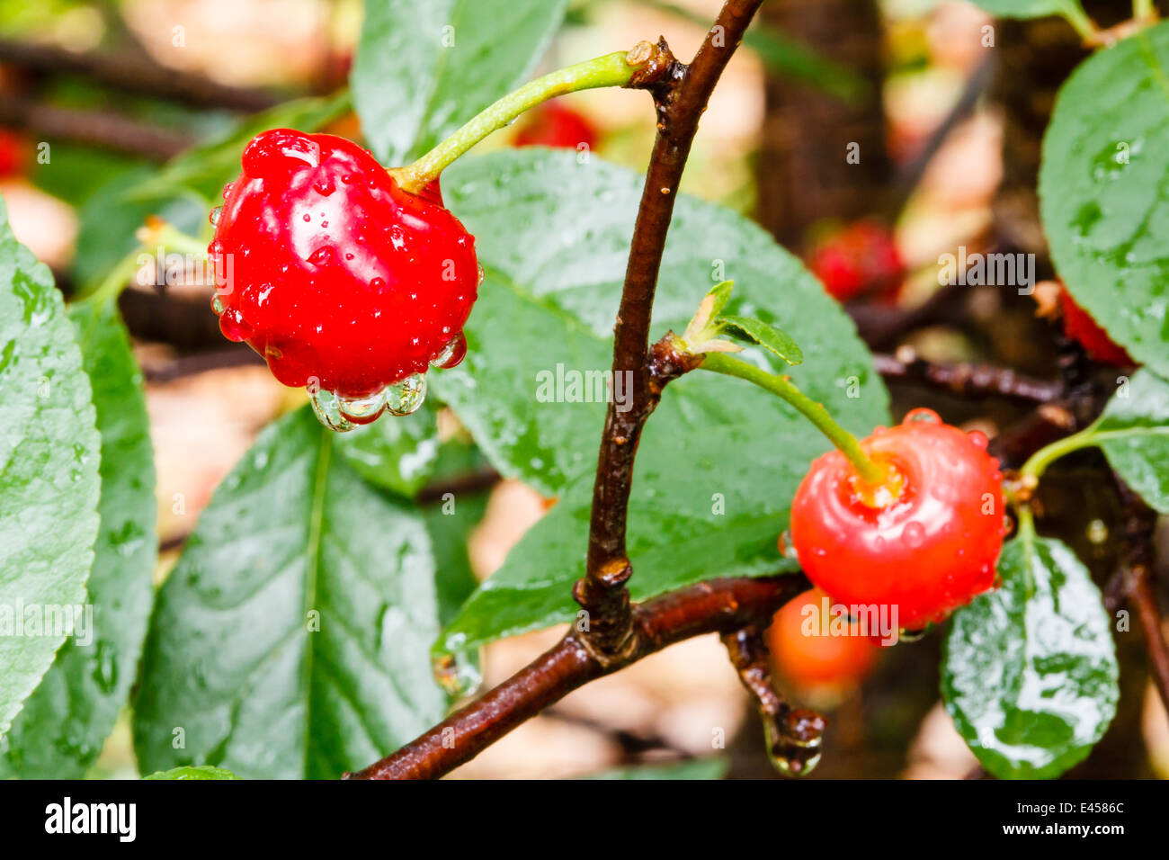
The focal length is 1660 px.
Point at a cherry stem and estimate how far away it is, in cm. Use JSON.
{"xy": [522, 103], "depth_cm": 7.8}
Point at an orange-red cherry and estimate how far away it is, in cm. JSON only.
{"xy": [904, 522], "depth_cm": 9.5}
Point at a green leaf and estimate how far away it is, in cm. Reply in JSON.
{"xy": [698, 416], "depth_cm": 11.1}
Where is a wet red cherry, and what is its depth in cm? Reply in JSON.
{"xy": [339, 267], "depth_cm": 8.2}
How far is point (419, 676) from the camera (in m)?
0.12
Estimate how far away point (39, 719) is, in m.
0.11
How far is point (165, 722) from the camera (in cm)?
11.7
